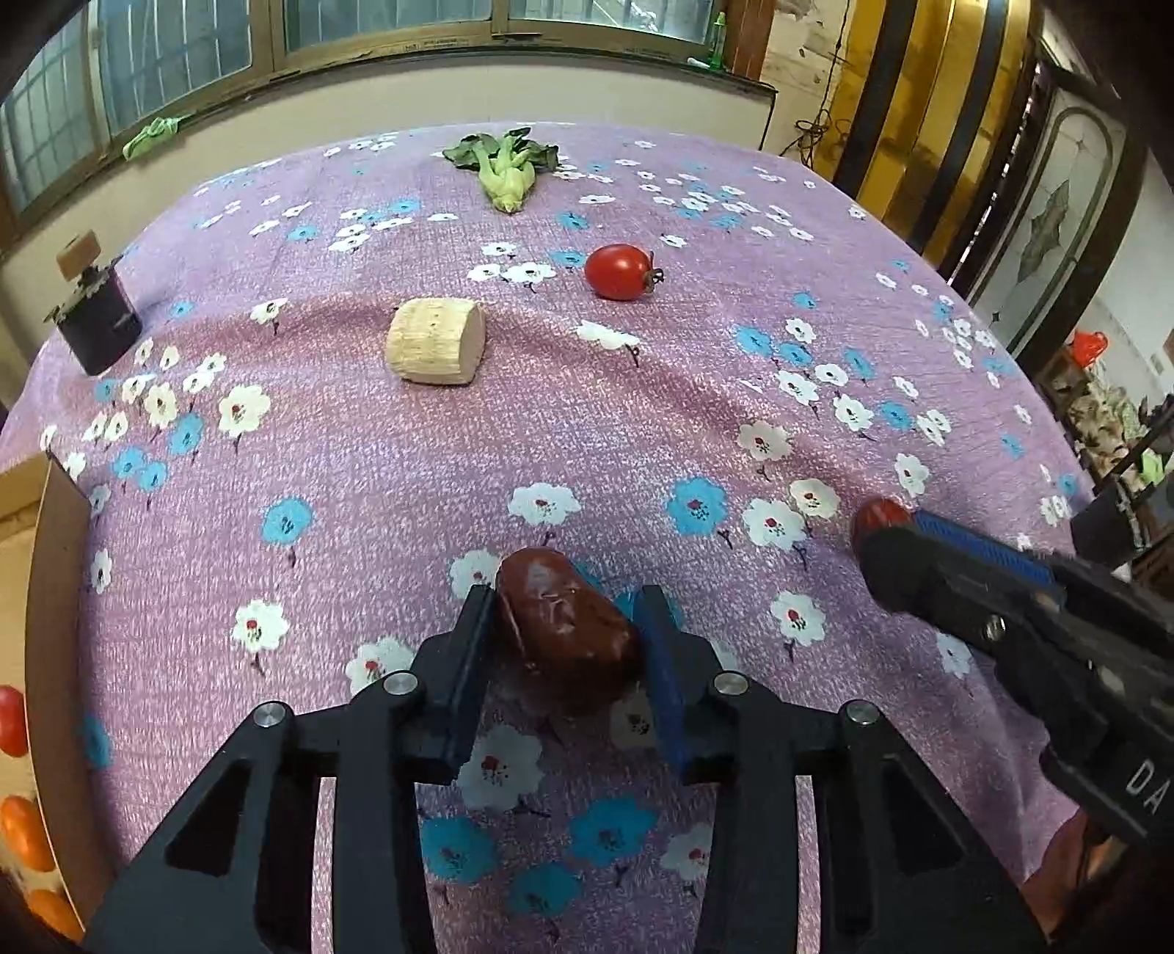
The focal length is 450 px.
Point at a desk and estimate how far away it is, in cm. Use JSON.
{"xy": [734, 351], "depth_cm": 20.1}
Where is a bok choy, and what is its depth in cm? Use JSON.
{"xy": [502, 166], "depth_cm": 27.7}
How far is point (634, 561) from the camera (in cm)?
13.8
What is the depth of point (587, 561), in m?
0.137
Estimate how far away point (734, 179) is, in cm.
38.3
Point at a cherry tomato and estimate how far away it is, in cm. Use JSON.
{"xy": [619, 271], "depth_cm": 19.7}
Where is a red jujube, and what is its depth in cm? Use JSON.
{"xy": [564, 635], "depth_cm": 9.9}
